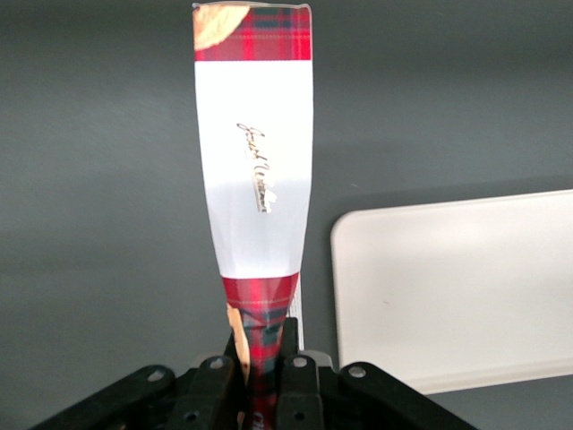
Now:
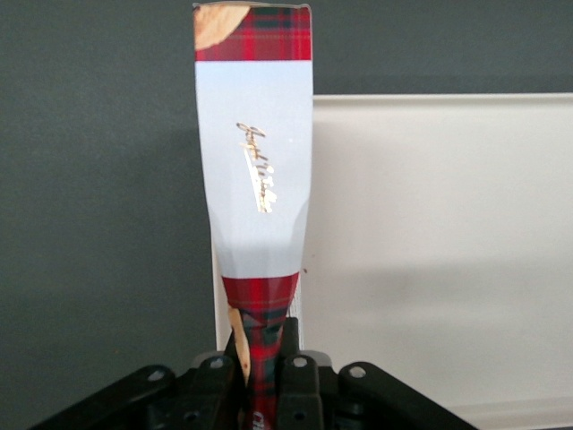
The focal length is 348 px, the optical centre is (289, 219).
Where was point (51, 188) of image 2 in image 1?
hidden
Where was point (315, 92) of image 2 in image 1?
[404, 204]
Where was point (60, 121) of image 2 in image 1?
hidden
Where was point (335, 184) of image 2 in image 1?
[416, 256]
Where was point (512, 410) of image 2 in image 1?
[524, 375]
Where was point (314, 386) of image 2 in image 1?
on the gripper
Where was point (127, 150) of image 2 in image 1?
hidden
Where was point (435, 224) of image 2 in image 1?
[477, 273]
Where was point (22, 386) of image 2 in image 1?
hidden
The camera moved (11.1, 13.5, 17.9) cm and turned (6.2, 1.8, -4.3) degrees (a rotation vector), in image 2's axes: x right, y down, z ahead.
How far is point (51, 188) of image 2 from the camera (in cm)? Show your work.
Match in image 1: hidden, so can't triangulate
Depth by eye: about 24.1 cm
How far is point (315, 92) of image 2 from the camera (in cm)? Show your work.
Match in image 1: (404, 204)
Lens distortion: small
With the camera's turn undone = (404, 204) rotated by (-6.2, -1.8, 4.3) degrees = (392, 250)
Shift in y = 250 - 92 = 158 px
Pixels from centre = 250 - 219 = 31 px
Depth = (focal length * move down - pixels from centre * move ahead) / shift = (348 * 13.5 - 31 * 17.9) / 158 = (4698 - 554.9) / 158 = 4143.1 / 158 = 26.2 cm
